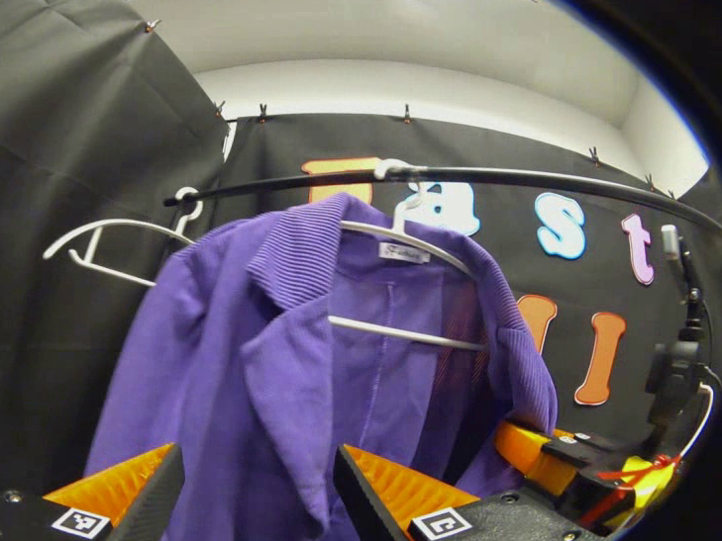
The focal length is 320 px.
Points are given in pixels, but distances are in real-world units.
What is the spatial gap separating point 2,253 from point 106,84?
471mm

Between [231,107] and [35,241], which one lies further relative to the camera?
[231,107]

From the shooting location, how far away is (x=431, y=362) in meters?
0.280

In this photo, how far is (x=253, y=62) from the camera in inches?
64.09

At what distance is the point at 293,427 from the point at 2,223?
541 mm

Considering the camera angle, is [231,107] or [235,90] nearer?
[231,107]

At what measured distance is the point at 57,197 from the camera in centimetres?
35.7

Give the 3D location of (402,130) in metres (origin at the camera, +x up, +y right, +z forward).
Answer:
(0.516, 0.169, 0.947)

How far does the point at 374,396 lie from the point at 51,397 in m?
0.602

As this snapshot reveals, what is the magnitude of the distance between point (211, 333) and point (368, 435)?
0.602 ft

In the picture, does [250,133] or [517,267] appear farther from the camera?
[250,133]

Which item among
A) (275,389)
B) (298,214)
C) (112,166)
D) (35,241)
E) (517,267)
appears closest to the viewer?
(275,389)

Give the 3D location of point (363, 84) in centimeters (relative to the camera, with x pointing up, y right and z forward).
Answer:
(120.2, 11.8, 153.7)

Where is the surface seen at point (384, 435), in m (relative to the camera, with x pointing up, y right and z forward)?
(-0.170, 0.033, 0.259)

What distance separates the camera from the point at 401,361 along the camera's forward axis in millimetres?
281

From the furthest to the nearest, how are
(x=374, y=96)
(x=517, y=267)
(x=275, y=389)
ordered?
(x=374, y=96) > (x=517, y=267) > (x=275, y=389)

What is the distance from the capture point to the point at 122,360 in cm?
18.0

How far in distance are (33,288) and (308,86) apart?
1.792 m

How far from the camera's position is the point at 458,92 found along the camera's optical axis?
1.520 m

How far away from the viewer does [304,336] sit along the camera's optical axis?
0.215 metres

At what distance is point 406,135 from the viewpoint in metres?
0.937

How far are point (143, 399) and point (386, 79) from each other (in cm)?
198.7

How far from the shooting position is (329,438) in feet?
0.685
